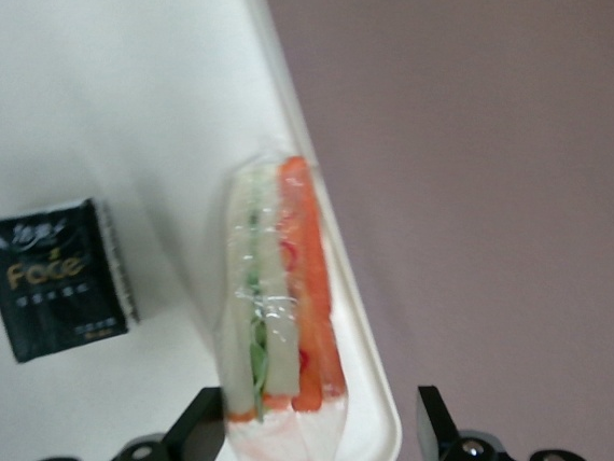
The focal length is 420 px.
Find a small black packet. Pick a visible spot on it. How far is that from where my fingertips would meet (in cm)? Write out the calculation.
Where the fingertips would meet: at (323, 397), depth ≈ 15.5 cm
Small black packet: at (64, 277), depth ≈ 20.2 cm
Ahead = object depth − fingertip depth = 20.2 − 15.5 = 4.7 cm
Right of the fingertips ≈ -13.0 cm
Down from the fingertips ≈ -4.2 cm
Total distance = √(ahead² + right² + down²) = √(4.7² + (-13.0)² + (-4.2)²) = 14.4 cm
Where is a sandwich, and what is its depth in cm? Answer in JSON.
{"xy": [277, 320], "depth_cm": 15.8}
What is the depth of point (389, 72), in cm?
27.0
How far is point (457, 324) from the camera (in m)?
0.287
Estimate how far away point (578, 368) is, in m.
0.311
